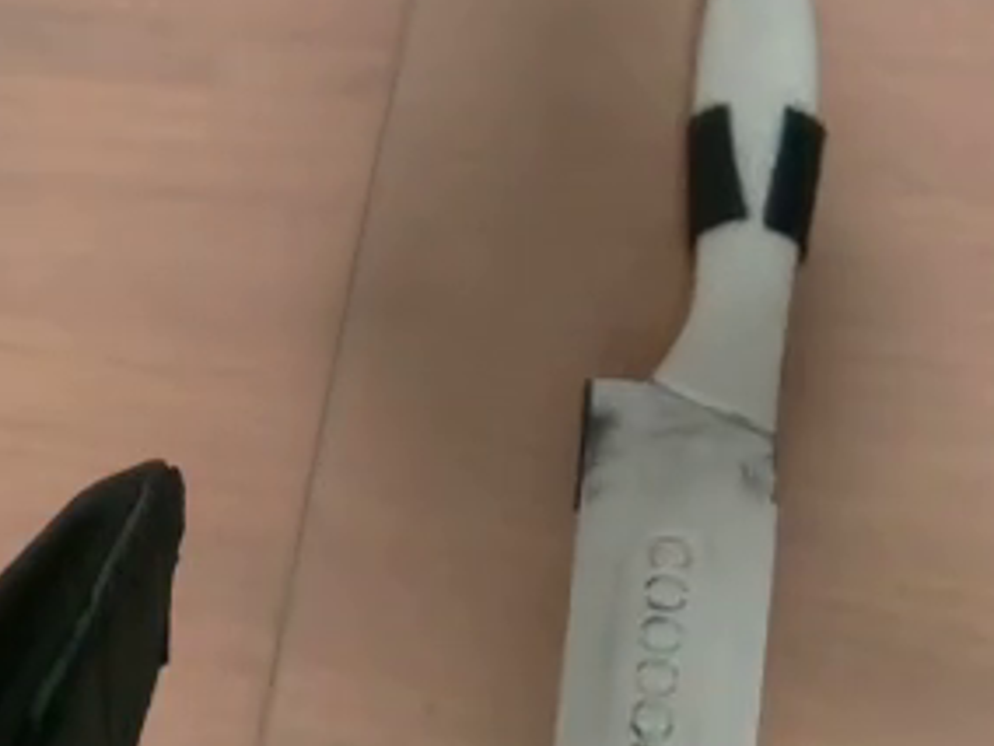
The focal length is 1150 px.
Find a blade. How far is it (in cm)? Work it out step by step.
Location: (677, 432)
Endpoints: (577, 528), (772, 548)
Apparent size = sqrt((772 - 577)^2 + (548 - 528)^2) = 196 px
True size: about 4.5 cm
Depth = focal length * true size / apparent size = 1150 * 4.5 / 196 = 26.4 cm
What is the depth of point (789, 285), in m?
0.272
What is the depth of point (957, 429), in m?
0.276
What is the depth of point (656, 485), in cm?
26.4
